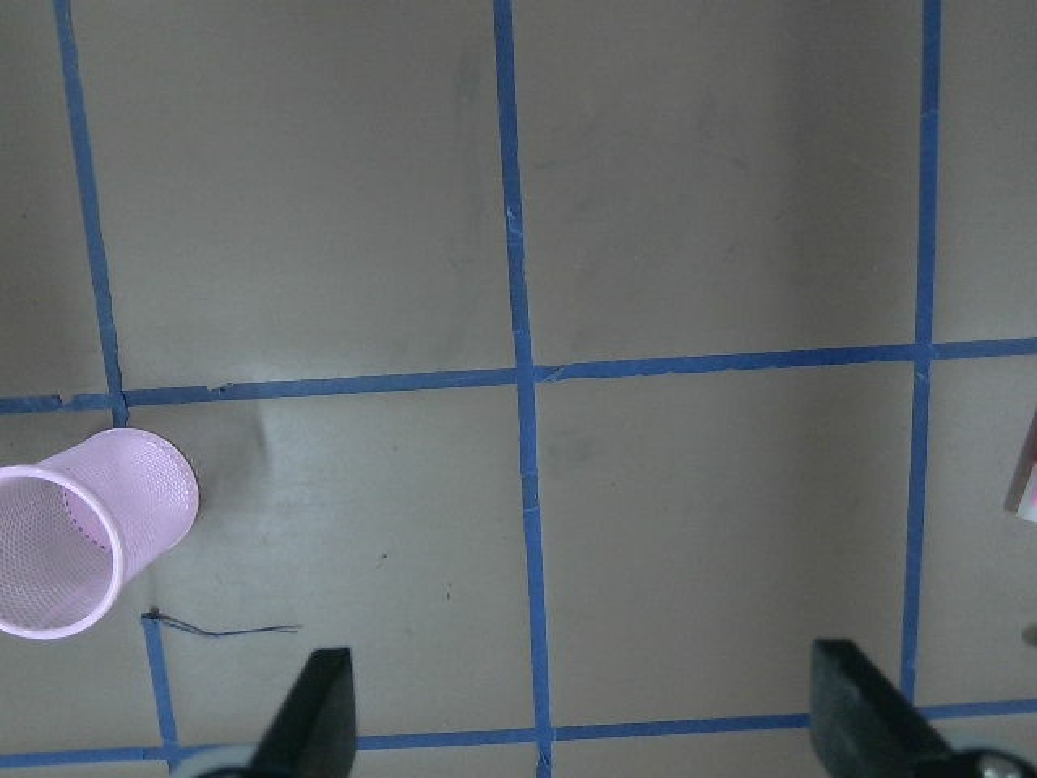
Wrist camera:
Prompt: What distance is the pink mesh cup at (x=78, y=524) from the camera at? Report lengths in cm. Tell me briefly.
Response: Around 45.6 centimetres.

